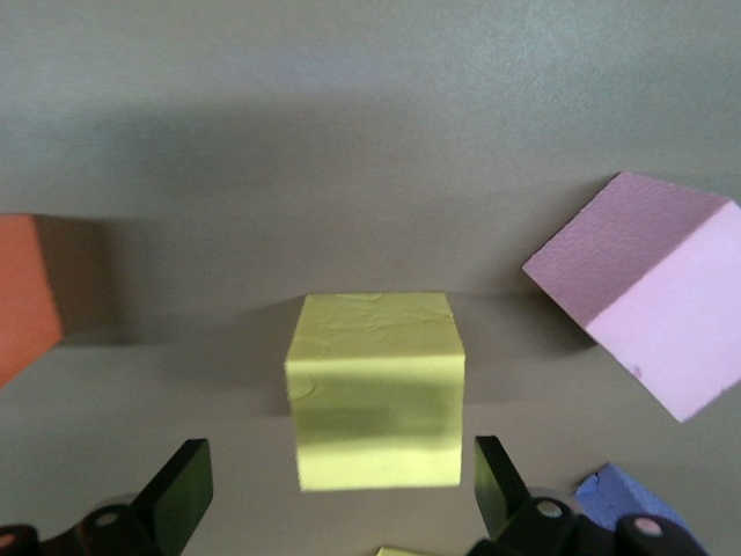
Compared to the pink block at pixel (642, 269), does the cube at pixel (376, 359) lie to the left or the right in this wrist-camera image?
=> Left.
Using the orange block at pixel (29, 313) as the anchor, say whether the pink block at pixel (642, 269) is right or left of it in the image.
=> Right.
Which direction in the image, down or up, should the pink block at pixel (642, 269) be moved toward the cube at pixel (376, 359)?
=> Down.
